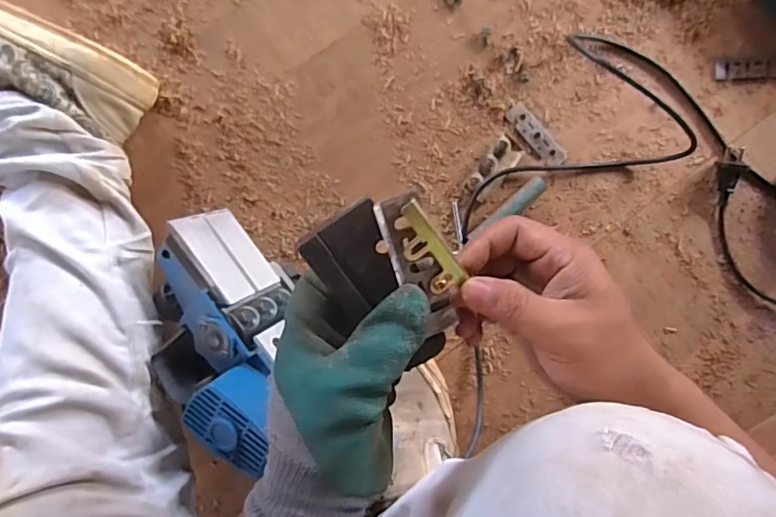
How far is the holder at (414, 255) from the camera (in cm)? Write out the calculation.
Edge pixels: (379, 202), (456, 323)
Real size ≈ 7.7 cm
Size in the image = √((456 - 379)² + (323 - 202)²) = 143 px
Focal length ≈ 530 px
Depth = focal length · real size / size in the image = 530 · 7.7 / 143 = 28.5 cm
